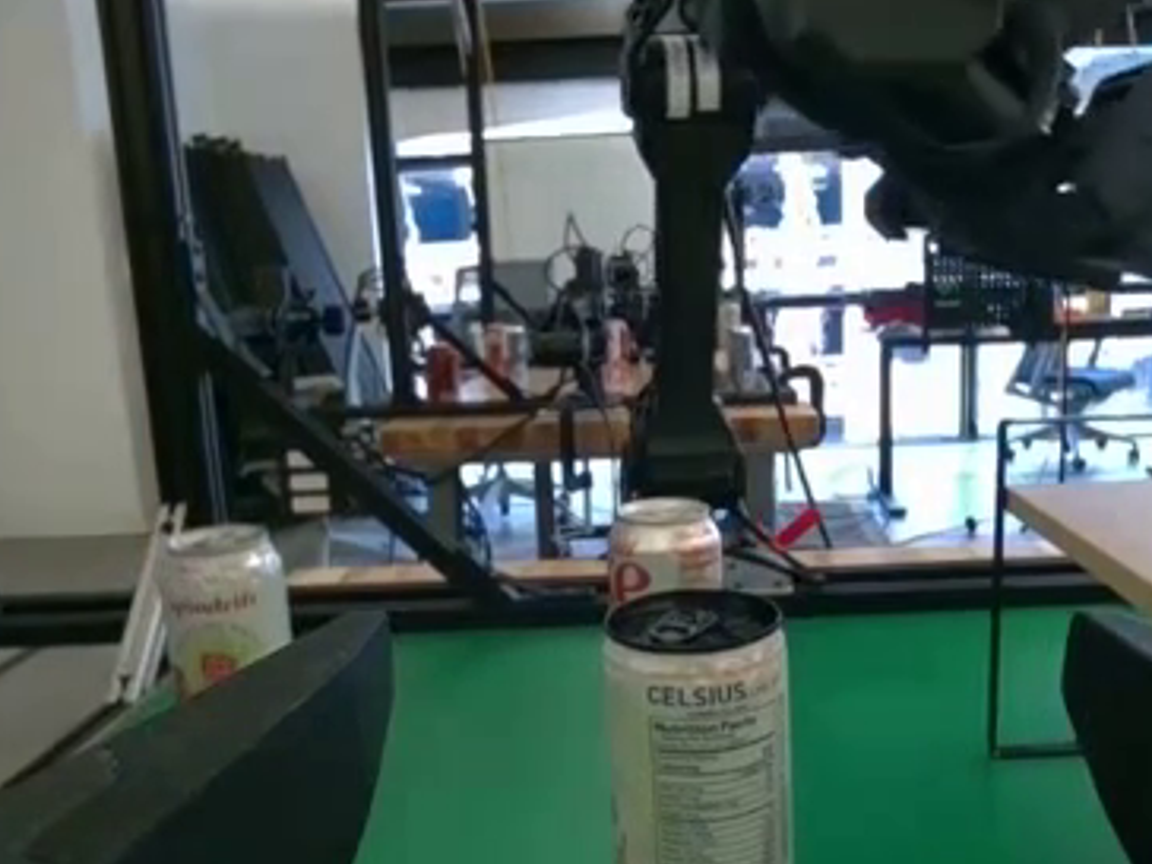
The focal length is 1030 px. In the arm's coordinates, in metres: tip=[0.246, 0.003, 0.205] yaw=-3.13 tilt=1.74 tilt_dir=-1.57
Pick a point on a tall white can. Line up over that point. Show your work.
Tall white can: at (694, 640)
Spot straight below the gripper: below the picture
Gap right in the picture ≈ -0.001 m
Gap up in the picture ≈ 0.160 m
Picture right, in the arm's axes = (cos(yaw), sin(yaw)) = (cos(-3.13), sin(-3.13)) = (-1.000, -0.012)
Picture up, in the arm's axes = (-sin(yaw), cos(yaw)) = (0.012, -1.000)
Move = gap right * picture right + gap up * picture up = -0.001 * (-1.000, -0.012) + 0.160 * (0.012, -1.000) = (0.003, -0.160) m
Goal = tip + move = (0.246, 0.003) + (0.003, -0.160) = (0.249, -0.157) m
Distance to move = sqrt(0.003^2 + (-0.160)^2) = 0.160 m
Lined up to begin with (within 0.02 m)? 0.160 >= 0.02, so no
